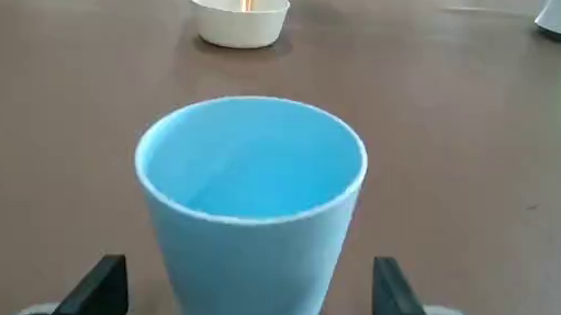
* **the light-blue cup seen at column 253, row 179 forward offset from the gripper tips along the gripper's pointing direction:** 1.1 in.
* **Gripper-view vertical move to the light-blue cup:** Up.
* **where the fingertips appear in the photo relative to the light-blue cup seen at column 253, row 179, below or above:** Below.
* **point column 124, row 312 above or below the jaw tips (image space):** Below.
